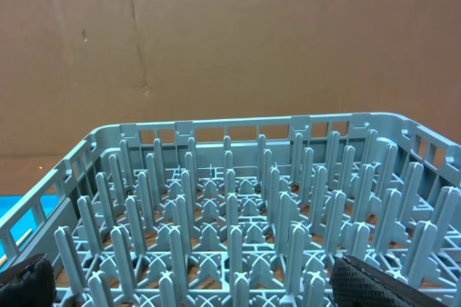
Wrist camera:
Straight-line distance, gripper fingertips to the grey dish rack seen at (251,237)? A rough figure will do. Tell me briefly.
Answer: The separation between the fingertips and the grey dish rack seen at (251,237) measures 0.29 metres.
